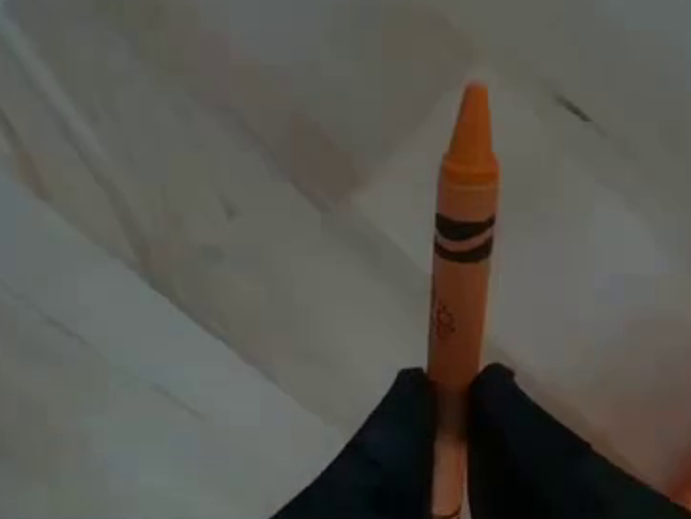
Could you estimate how far the surface at column 156, row 474 is from the camera? A rough figure will do. Answer in a sentence.
=> The camera is 7in from the surface at column 156, row 474.
What's the depth to the orange crayon located at column 462, row 187? A rough figure will do. Tell me briefly.
=> 3in or so.
Estimate depth: the surface at column 4, row 403. A rough figure will do. Tell me briefly.
=> Depth: 7in.
Figure out whether the surface at column 25, row 65 or the surface at column 154, row 422 is nearer the camera. Answer in a sentence.
=> Pretty sure it's the surface at column 25, row 65.
distance camera the surface at column 460, row 462
A rough figure will do. Tell me briefly.
=> Roughly 4in.
I want to know how far the surface at column 295, row 341 is from the camera. A rough figure will do. Tell me briefly.
=> Looks like 6in.
For this image, determine the depth of the surface at column 192, row 333. A rough figure will do. Tell me briefly.
=> 6in from the camera.
